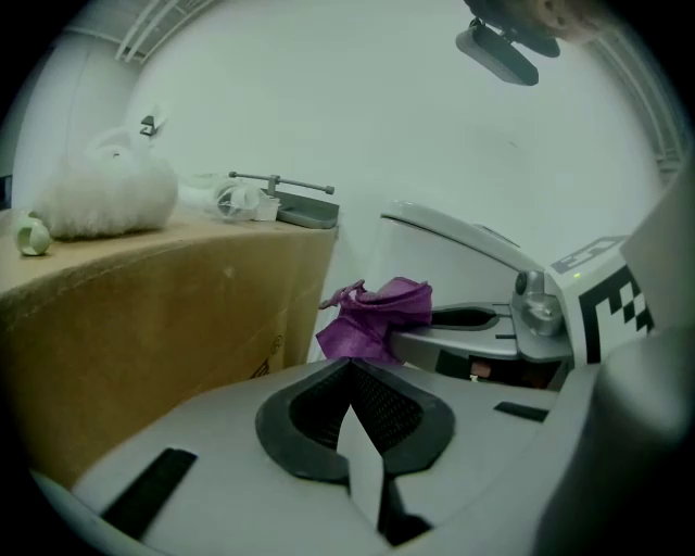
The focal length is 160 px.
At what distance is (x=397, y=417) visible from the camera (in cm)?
6.2

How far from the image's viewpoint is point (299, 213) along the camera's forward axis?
372mm

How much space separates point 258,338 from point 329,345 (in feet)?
0.39

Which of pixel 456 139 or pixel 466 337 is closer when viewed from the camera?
pixel 466 337

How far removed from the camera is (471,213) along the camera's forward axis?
0.34 m

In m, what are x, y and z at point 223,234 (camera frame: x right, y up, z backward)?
(-0.091, 0.032, -0.101)

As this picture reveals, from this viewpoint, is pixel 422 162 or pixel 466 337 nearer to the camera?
pixel 466 337

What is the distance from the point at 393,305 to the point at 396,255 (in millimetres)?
98

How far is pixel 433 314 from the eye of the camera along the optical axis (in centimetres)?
14.4

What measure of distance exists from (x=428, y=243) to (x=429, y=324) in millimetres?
105

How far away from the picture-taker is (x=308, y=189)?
1.322 ft

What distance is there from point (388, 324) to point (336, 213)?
347 millimetres

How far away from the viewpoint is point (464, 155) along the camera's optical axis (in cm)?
30.4

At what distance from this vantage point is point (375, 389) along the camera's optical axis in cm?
7.8

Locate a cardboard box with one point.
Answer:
(163, 316)

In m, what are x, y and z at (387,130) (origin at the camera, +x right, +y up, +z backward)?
(0.099, 0.371, -0.325)

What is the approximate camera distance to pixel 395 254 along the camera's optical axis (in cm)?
19.9
